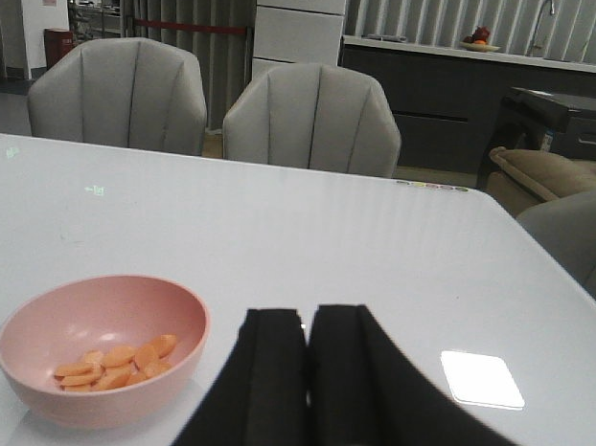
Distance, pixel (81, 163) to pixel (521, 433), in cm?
Approximately 74.2 cm.
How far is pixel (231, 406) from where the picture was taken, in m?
Somewhere near 0.079 m.
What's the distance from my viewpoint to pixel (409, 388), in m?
Close to 0.083 m.
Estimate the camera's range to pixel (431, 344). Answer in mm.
Estimated at 451 mm.
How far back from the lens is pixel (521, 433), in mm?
I'd say 362 mm.
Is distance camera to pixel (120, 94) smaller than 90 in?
Yep.
